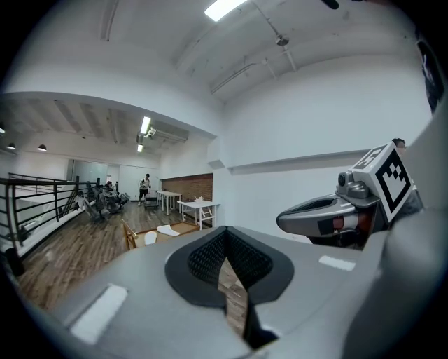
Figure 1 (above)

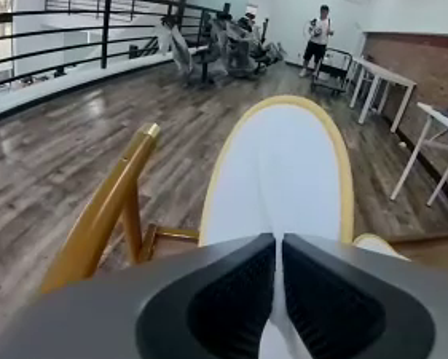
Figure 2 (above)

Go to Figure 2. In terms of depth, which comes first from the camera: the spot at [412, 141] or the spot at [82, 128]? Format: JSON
{"estimate": "spot at [82, 128]"}
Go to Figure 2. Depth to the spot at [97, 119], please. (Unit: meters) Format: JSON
{"estimate_m": 1.9}
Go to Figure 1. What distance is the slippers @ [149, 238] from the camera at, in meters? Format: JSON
{"estimate_m": 0.7}
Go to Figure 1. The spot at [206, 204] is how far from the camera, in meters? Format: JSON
{"estimate_m": 1.9}
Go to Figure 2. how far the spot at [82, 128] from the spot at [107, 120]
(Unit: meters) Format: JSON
{"estimate_m": 0.2}
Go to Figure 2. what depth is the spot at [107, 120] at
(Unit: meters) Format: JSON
{"estimate_m": 1.9}
